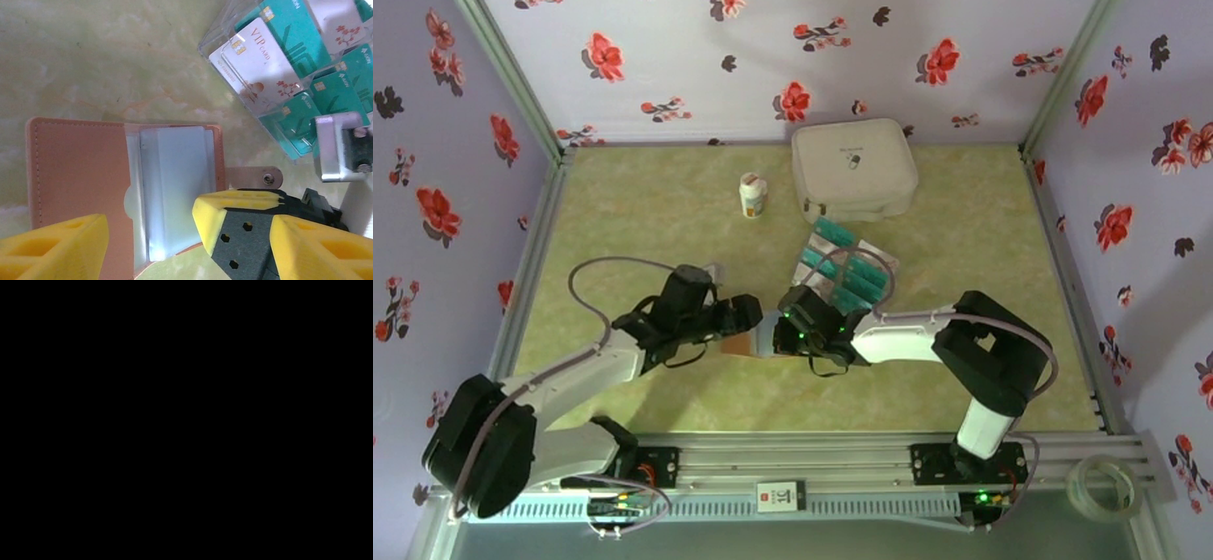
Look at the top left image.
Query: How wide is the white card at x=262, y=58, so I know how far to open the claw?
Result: 5.4 cm wide.
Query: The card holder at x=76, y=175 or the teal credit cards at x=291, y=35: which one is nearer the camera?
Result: The card holder, it seems.
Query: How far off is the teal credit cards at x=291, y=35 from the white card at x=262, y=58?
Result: Best guess: 3.1 cm.
